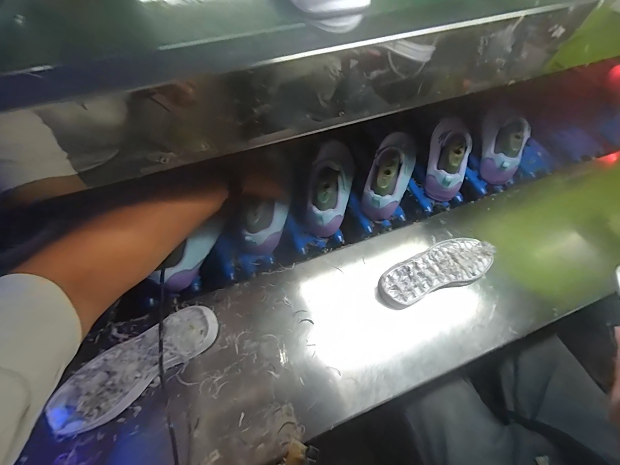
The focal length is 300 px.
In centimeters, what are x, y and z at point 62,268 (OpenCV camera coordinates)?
(-22.2, 3.3, 26.5)

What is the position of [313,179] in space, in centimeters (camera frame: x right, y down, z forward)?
(0.6, -10.0, 55.4)

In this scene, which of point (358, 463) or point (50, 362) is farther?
point (358, 463)

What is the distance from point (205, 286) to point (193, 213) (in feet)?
0.732

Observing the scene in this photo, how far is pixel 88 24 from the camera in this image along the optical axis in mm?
429

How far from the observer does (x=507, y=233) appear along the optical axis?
3.135 feet

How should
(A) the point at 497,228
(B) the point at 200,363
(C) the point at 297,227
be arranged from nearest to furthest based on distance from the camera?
(B) the point at 200,363
(C) the point at 297,227
(A) the point at 497,228

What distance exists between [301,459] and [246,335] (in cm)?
23.0

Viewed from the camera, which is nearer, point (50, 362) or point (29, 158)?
point (50, 362)

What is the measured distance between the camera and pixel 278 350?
0.442 m

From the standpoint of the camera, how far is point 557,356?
1.913 ft

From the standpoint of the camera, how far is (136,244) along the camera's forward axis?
1.007ft

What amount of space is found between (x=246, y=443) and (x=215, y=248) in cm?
31.4

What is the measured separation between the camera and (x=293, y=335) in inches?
17.86

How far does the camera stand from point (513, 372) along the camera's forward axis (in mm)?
623

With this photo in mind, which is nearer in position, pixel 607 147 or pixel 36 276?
pixel 36 276

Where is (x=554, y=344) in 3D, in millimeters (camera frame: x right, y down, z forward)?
(491, 225, 596)

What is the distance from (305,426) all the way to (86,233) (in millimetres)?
351

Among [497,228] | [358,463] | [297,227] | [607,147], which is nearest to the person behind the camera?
[297,227]

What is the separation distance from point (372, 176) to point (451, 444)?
476 millimetres

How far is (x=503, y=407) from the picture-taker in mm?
613

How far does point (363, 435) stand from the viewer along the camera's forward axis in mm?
899

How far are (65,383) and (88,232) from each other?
255 millimetres
